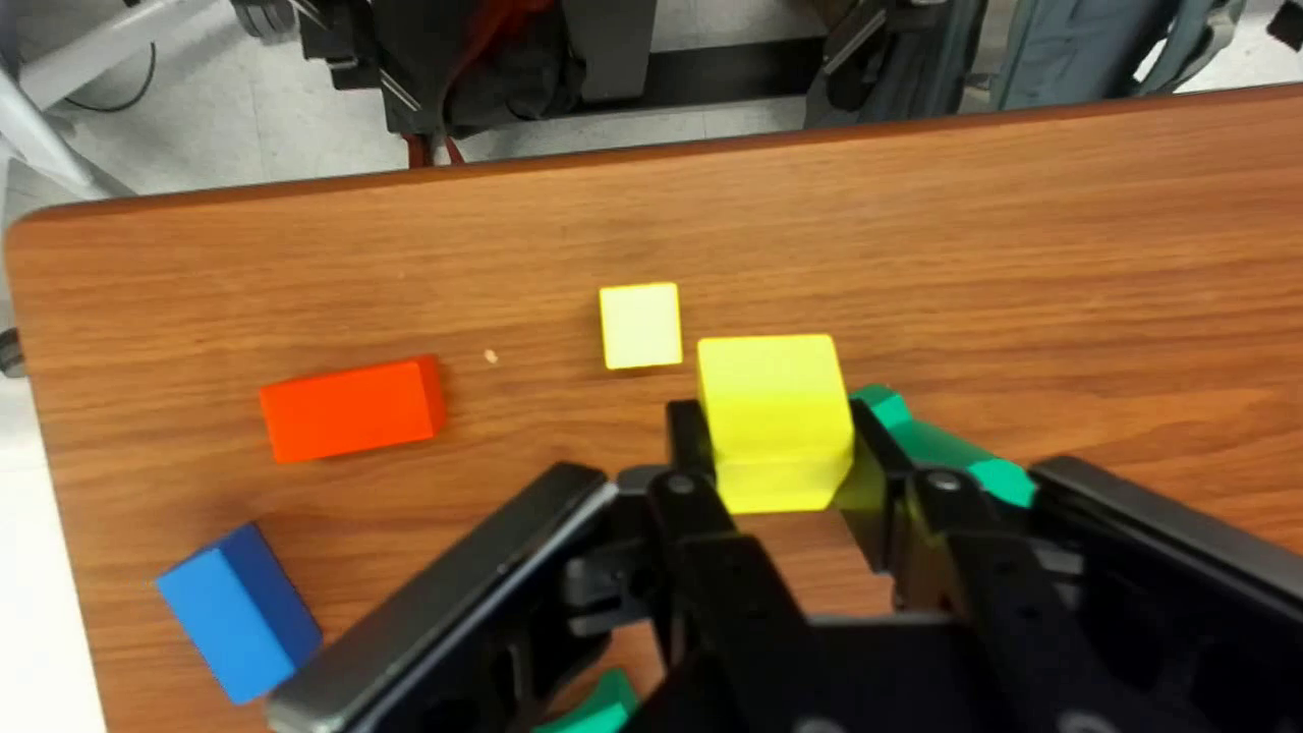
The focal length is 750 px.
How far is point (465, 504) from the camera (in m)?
0.323
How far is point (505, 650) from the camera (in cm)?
9.4
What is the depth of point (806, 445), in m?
0.152
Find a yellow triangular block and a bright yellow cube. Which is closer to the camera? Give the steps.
Yellow triangular block: at (776, 418), depth ~ 15.5 cm
Bright yellow cube: at (639, 326), depth ~ 28.3 cm
Comparison: 15.5 < 28.3
Answer: yellow triangular block
